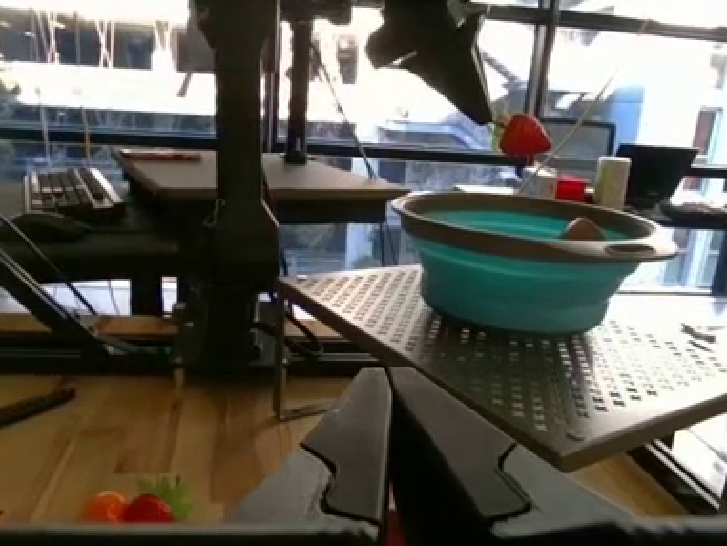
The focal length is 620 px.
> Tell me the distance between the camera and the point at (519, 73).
345.5 cm
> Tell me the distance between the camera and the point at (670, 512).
49.1 cm
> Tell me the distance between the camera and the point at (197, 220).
94.5 cm
